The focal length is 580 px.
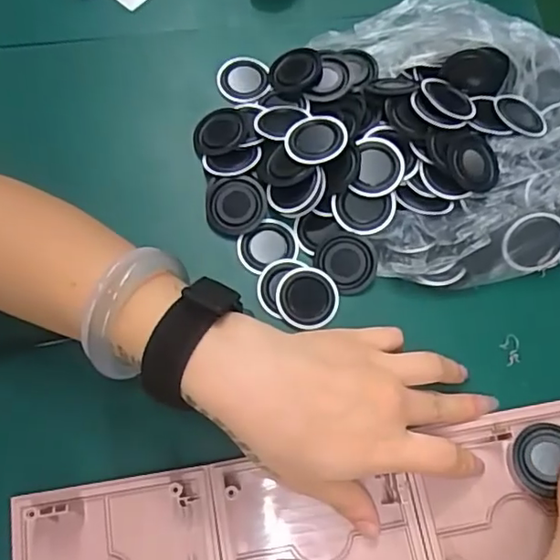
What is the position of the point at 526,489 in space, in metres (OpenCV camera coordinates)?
(0.138, 0.118, 0.322)

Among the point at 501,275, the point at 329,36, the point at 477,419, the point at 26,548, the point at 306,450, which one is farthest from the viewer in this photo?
the point at 329,36

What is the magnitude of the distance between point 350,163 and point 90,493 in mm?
246

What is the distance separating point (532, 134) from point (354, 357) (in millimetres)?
207

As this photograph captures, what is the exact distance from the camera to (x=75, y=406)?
1.130ft

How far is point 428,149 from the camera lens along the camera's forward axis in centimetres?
36.4

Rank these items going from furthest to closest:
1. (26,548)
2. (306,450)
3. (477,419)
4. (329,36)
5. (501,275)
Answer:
(329,36) → (501,275) → (477,419) → (26,548) → (306,450)

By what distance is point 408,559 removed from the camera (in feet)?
1.006

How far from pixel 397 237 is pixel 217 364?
0.157m

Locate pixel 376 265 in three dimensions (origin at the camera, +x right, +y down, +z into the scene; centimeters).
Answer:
(6.0, -0.9, 36.2)

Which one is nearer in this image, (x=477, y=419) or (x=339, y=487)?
(x=339, y=487)

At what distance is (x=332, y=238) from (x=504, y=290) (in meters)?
0.115

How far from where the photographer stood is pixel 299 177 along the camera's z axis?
0.361 meters

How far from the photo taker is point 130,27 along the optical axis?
432 millimetres

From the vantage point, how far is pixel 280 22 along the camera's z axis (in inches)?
17.00

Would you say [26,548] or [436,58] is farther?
[436,58]

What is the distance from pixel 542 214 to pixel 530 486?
0.524 ft

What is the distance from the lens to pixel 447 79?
0.395 meters

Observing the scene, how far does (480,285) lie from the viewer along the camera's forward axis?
36.7cm

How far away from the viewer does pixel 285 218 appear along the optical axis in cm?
37.4

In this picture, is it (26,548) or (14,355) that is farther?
(14,355)

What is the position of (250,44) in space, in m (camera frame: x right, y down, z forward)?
(-0.022, -0.170, 0.423)

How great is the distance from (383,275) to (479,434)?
0.109 metres
